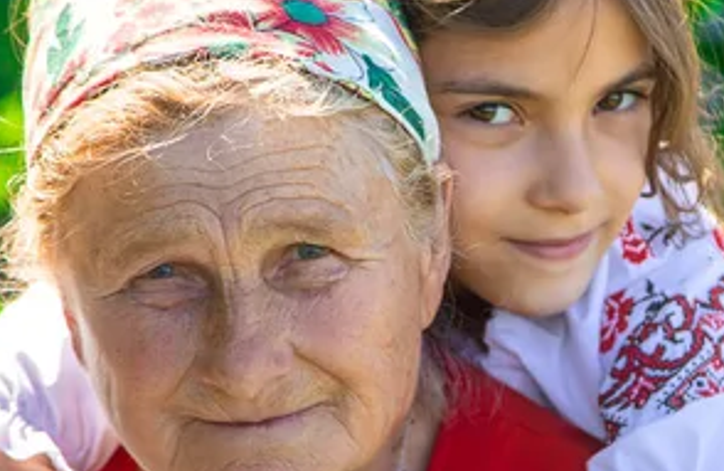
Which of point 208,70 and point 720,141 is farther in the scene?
point 720,141

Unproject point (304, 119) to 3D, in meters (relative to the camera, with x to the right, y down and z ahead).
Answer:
(-0.05, -0.10, 1.74)

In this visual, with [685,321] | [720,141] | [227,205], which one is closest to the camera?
[227,205]

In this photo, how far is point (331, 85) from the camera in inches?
69.0

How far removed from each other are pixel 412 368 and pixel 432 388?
0.20 meters

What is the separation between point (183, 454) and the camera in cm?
180

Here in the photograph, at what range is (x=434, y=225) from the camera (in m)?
1.88

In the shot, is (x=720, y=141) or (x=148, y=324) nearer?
(x=148, y=324)

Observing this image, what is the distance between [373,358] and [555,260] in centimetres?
33

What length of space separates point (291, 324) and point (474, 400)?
359 mm

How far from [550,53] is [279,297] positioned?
403 millimetres

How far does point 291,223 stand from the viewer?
5.69 ft

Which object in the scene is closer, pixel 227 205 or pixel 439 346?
pixel 227 205

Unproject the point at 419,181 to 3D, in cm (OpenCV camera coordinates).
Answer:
(5, -5, 185)

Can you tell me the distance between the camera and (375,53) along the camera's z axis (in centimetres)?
180

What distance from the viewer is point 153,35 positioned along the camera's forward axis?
5.73ft

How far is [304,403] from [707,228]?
60 centimetres

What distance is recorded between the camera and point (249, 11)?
5.79 feet

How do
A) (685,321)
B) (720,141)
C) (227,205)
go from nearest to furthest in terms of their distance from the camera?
(227,205)
(685,321)
(720,141)

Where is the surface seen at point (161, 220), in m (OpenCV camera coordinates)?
(-0.17, -0.01, 1.73)

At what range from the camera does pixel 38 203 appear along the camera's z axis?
1.82 m

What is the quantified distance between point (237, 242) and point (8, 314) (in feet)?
1.74

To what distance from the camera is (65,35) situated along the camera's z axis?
1.82 m
